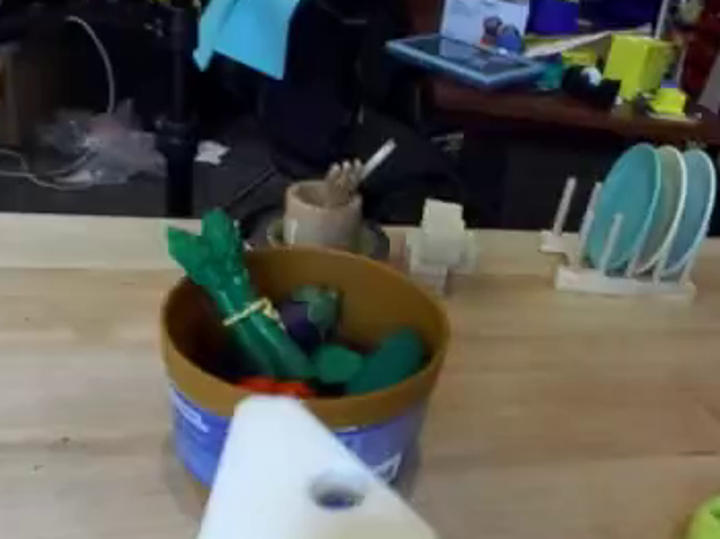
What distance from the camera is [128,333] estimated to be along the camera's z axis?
509 mm

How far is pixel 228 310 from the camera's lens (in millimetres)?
384

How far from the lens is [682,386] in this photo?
517 millimetres

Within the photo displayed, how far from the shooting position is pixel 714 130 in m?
1.573

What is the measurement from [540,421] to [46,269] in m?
0.368

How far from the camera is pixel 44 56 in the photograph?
301.9cm

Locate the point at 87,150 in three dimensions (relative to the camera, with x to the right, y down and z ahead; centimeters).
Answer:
(-101.9, -44.6, 297.6)

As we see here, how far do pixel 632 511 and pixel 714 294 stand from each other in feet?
1.057

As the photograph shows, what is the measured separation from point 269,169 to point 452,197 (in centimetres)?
149.4

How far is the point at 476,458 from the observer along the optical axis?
0.432 m

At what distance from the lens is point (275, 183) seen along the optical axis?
9.572 ft

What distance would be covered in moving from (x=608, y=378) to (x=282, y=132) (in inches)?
58.12

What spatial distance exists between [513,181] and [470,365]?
1283 millimetres

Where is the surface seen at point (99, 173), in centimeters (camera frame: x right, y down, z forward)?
(-96.1, -35.6, 293.1)

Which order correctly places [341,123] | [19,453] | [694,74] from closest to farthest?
1. [19,453]
2. [341,123]
3. [694,74]

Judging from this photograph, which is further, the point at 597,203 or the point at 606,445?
the point at 597,203

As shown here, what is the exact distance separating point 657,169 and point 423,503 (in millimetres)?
352

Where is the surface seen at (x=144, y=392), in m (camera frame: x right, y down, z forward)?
(-0.127, 0.073, 0.458)

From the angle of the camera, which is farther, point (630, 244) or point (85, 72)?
point (85, 72)

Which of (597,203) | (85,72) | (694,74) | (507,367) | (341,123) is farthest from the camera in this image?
(694,74)

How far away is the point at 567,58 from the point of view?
170.6cm

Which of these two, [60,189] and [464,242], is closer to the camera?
[464,242]

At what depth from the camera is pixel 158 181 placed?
2.948m
